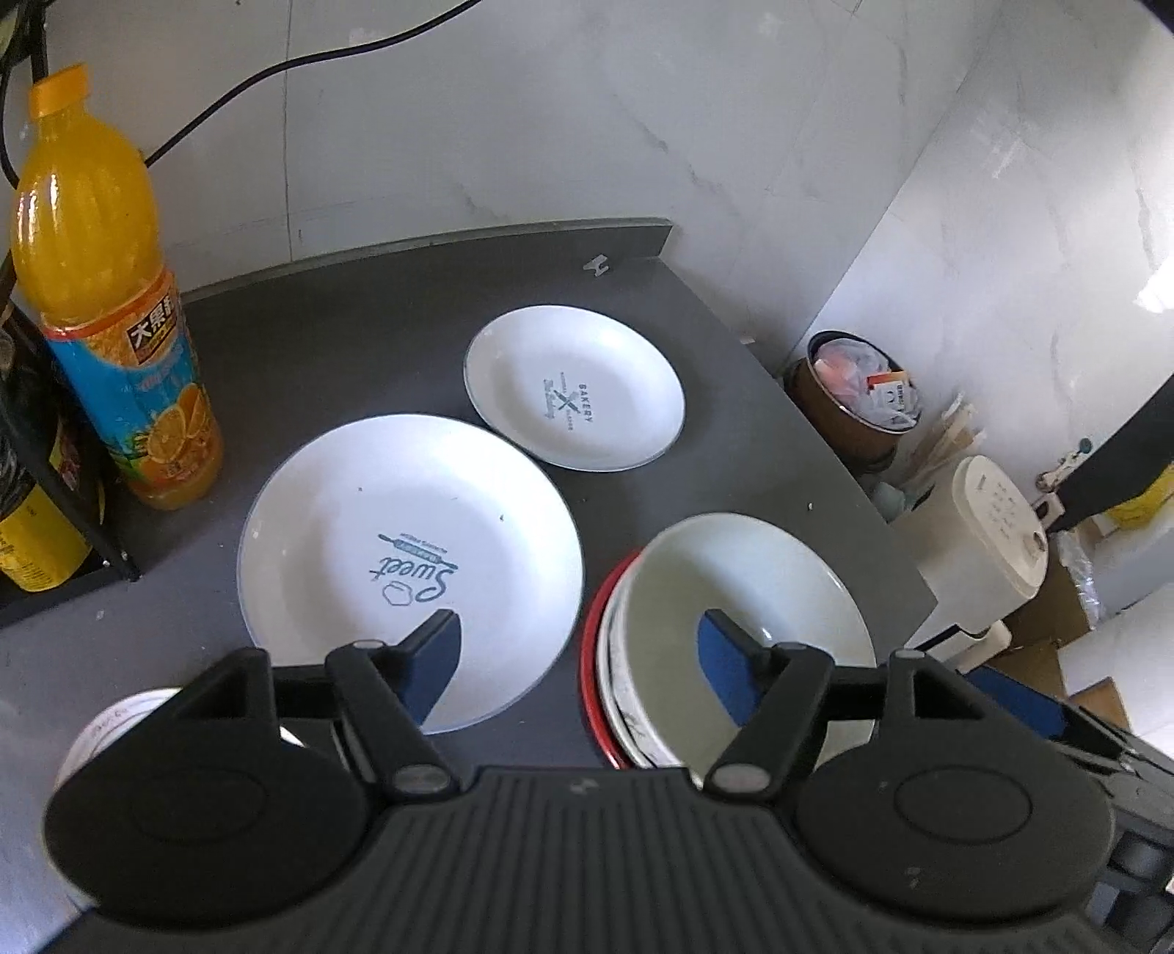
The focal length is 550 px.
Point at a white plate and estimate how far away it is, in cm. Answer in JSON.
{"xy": [569, 382], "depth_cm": 44.5}
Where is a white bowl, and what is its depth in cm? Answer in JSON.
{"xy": [739, 564], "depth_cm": 29.2}
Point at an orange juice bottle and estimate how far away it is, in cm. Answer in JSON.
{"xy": [140, 356], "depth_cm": 20.1}
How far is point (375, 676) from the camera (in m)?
0.085
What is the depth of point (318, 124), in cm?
30.0
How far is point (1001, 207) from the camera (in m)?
0.620
